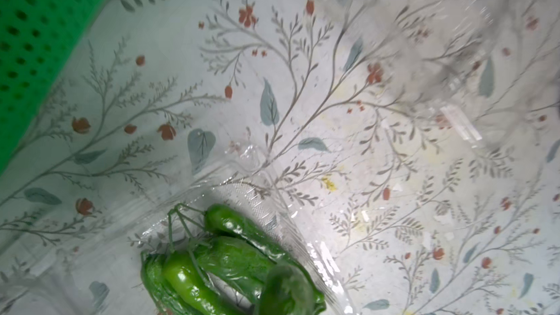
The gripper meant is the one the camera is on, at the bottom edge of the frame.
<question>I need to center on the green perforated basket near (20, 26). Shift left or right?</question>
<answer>left</answer>
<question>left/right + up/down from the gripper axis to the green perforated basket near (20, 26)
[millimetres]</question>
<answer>left by 115 mm / up by 102 mm</answer>
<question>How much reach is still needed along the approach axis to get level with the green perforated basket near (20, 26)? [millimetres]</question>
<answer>58 mm</answer>
